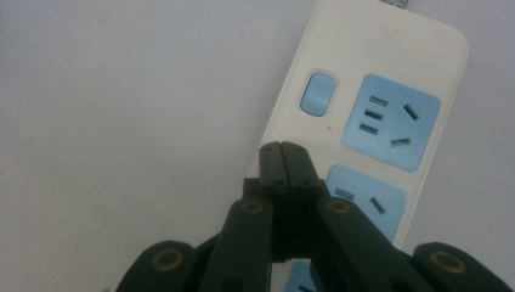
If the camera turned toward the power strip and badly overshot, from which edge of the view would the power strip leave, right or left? left
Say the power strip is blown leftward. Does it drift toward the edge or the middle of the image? the middle
